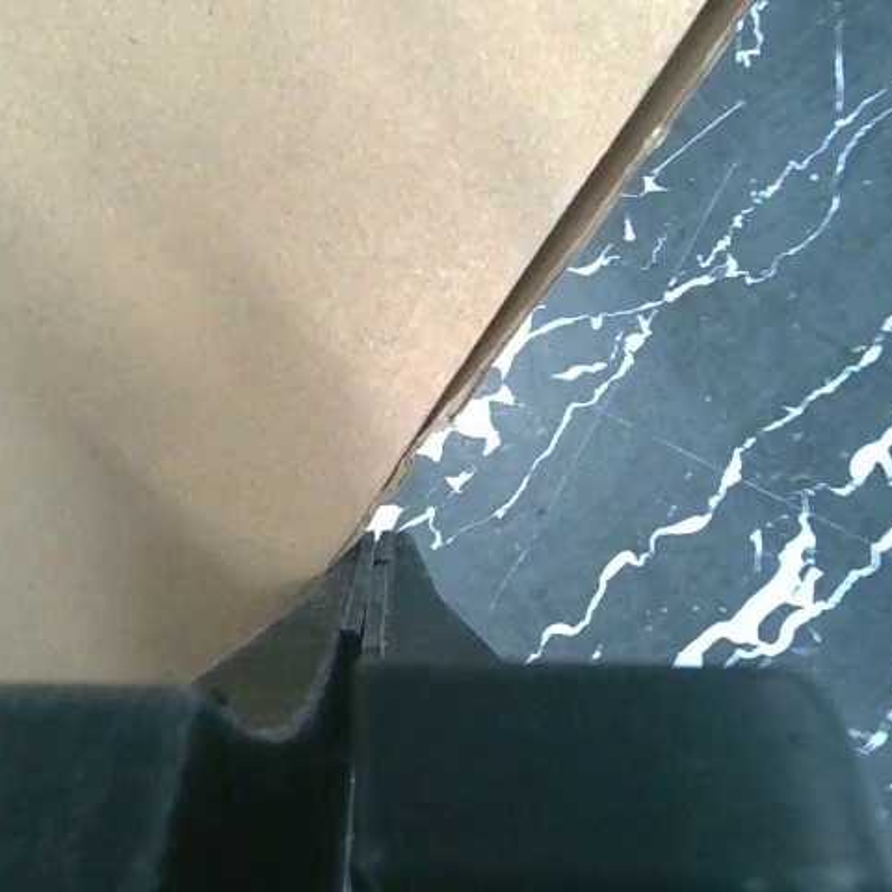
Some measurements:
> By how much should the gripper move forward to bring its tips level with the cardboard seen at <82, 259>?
Approx. 2.4 centimeters.
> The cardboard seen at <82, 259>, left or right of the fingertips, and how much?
Left 4.5 centimeters.
